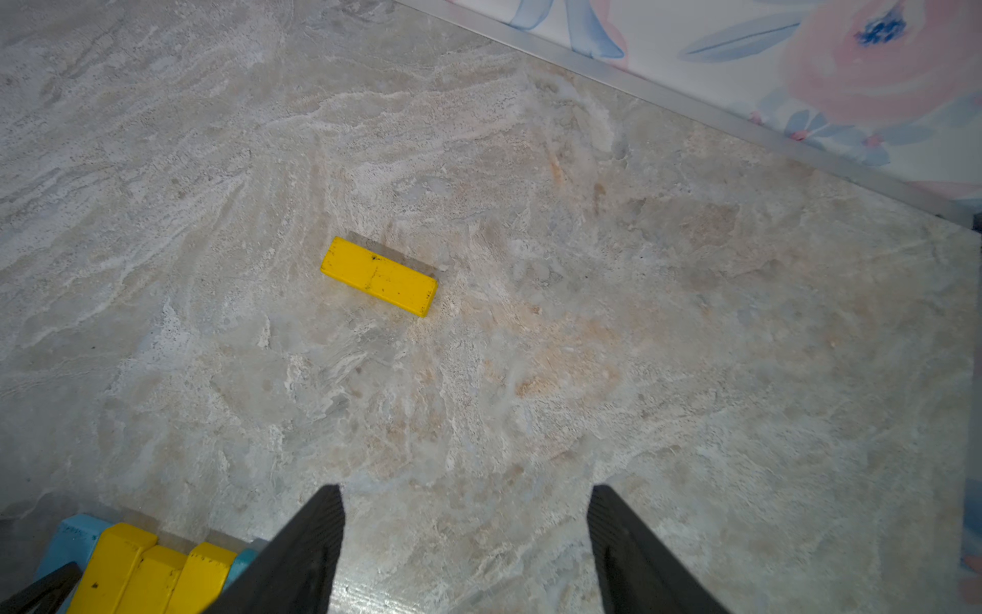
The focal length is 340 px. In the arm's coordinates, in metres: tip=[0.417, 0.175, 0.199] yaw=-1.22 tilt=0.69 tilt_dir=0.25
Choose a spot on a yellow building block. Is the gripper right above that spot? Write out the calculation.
Yellow building block: at (151, 585)
Where the gripper would land: (453, 431)
Offset right in the image ~ -0.201 m
Offset up in the image ~ -0.093 m
Image right, in the arm's axes = (cos(yaw), sin(yaw)) = (cos(-1.22), sin(-1.22)) = (0.344, -0.939)
Image up, in the arm's axes = (-sin(yaw), cos(yaw)) = (0.939, 0.344)
Move = offset right * image right + offset up * image up = -0.201 * (0.344, -0.939) + (-0.093) * (0.939, 0.344) = (-0.156, 0.157) m
Goal = tip + move = (0.417, 0.175) + (-0.156, 0.157) = (0.261, 0.332) m
Distance to move = sqrt((-0.156)**2 + 0.157**2) = 0.221 m
Lined up (within 0.02 m)? 0.221 >= 0.02, so no
